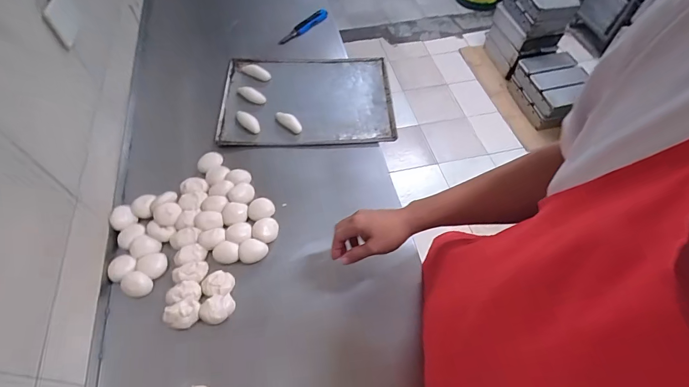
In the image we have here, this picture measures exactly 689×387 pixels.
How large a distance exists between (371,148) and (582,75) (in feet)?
6.17

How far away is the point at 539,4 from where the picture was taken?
80.28 inches

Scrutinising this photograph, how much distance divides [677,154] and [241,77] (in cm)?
99.8

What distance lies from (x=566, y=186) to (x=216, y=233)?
0.63 m

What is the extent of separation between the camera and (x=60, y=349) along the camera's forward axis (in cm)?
58.7

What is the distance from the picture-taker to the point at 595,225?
0.22 metres

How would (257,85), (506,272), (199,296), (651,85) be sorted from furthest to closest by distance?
(257,85) > (199,296) > (506,272) > (651,85)

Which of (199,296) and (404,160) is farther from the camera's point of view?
(404,160)

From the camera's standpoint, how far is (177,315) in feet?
2.08

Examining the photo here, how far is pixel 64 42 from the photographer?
68.7 centimetres

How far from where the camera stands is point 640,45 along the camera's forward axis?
24.3 centimetres

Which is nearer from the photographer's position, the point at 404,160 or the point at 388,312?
the point at 388,312

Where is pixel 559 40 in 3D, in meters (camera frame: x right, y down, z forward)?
(1.318, -0.941, 2.166)

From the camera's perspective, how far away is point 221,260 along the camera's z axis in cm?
71.3

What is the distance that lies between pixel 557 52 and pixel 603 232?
2443 millimetres

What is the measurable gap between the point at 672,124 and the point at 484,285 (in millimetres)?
187

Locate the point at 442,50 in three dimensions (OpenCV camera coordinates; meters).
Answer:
(0.712, -1.040, 2.571)

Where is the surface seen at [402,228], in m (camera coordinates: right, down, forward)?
(0.090, 0.055, 0.552)

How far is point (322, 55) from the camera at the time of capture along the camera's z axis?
2.47 meters

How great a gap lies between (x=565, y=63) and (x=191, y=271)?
2378 millimetres

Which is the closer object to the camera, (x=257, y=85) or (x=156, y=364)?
(x=156, y=364)

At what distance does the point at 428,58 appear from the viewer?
2.47 meters

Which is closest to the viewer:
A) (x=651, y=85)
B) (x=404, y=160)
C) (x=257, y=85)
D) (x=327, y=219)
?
(x=651, y=85)
